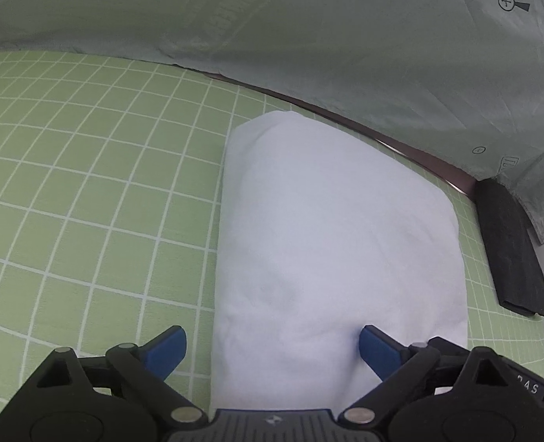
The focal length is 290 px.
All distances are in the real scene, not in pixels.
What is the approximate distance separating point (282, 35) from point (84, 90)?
240 mm

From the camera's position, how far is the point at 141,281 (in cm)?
18.5

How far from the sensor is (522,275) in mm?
412

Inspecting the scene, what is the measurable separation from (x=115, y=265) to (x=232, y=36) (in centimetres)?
29.8

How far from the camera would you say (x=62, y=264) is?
0.542 feet

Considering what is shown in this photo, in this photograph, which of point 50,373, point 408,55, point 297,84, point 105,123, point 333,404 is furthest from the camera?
point 297,84

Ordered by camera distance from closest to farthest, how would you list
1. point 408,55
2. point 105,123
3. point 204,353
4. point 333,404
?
1. point 333,404
2. point 204,353
3. point 105,123
4. point 408,55

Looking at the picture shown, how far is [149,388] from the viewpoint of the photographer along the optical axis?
0.210 ft

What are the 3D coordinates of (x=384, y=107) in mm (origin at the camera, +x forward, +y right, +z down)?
(384, 162, -171)

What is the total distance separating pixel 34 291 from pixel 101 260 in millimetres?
56

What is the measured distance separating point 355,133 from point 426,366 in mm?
410

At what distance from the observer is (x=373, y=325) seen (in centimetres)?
14.4

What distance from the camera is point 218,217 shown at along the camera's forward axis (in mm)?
241

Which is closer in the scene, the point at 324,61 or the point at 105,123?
the point at 105,123

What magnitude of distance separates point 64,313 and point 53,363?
0.345 ft

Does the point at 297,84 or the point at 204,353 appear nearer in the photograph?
the point at 204,353

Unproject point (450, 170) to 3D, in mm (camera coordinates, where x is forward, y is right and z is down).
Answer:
(480, 340, -106)

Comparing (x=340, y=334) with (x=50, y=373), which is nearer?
(x=50, y=373)

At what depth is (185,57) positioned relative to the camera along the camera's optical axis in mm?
338

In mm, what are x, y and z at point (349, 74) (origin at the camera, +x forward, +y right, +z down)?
(349, 102, -200)

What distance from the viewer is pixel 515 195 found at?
1.769ft

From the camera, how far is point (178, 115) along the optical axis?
0.295 m

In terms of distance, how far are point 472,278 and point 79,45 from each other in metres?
0.682
